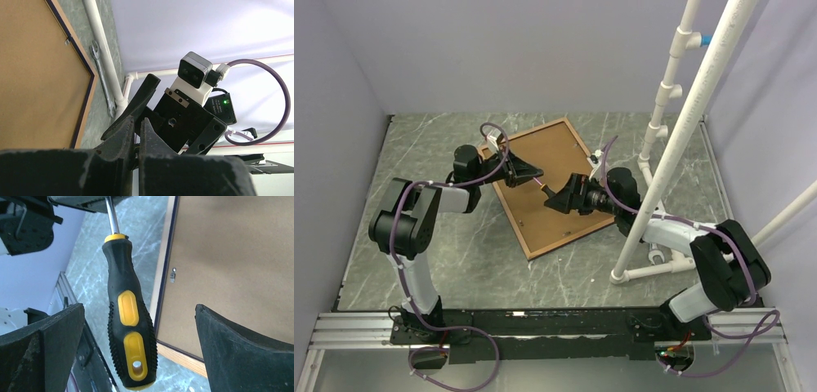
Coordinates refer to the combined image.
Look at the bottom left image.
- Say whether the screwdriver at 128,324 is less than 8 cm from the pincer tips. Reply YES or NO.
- YES
